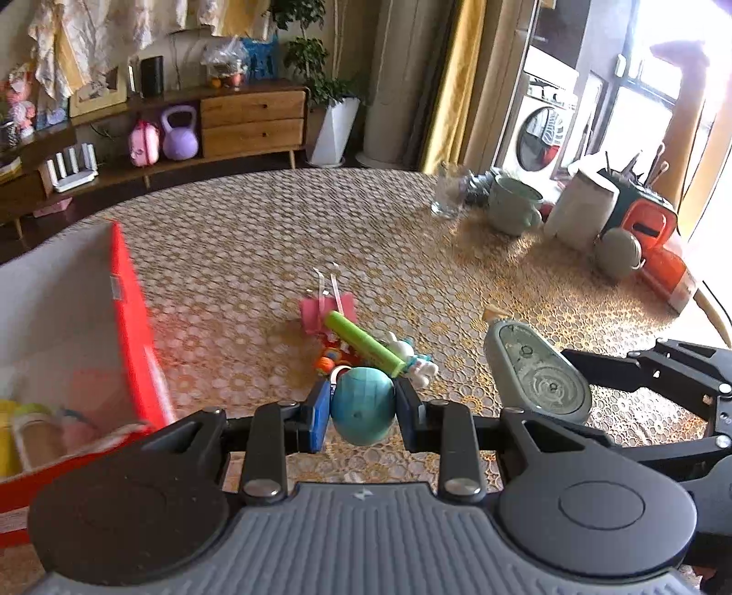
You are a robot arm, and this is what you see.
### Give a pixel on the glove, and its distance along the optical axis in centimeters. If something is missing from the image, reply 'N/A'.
N/A

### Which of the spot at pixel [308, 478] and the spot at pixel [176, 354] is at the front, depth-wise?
spot at pixel [308, 478]

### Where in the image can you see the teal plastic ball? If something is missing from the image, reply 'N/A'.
[363, 405]

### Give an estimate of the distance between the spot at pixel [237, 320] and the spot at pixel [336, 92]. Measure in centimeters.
153.5

